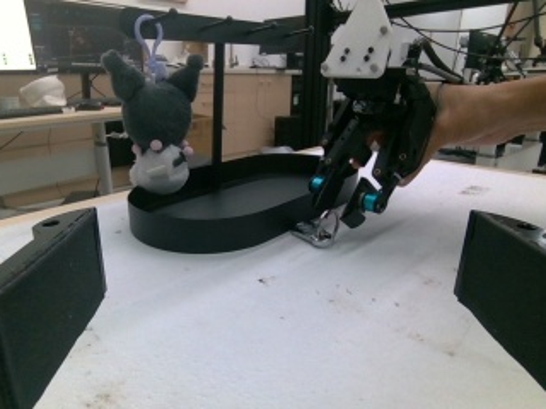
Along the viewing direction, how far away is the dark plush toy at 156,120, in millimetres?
321 mm
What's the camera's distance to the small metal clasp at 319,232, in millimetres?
328 mm
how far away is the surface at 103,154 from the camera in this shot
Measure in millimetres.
1839 mm
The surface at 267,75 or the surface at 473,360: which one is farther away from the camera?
The surface at 267,75
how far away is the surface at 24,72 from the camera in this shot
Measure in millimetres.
1462 mm
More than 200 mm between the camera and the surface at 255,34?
Yes
